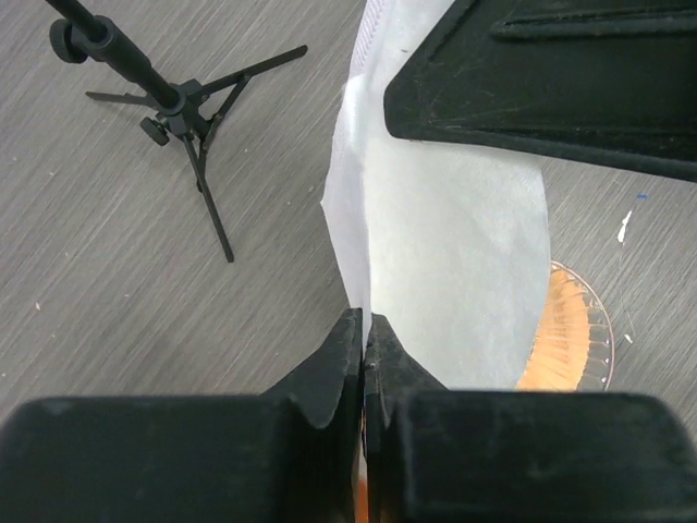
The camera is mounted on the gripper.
The straight-line distance between the surface at 133,69 and the surface at 689,421 is 18.2 inches.
The camera sees the surface at 133,69 at a depth of 10.8 inches.
The distance between the lens and the surface at 689,421 is 13.9 inches.
The distance of the surface at 456,172 from the surface at 551,223 is about 11.0 inches.
Between the surface at 283,98 and the surface at 63,146, the distance is 7.6 inches.
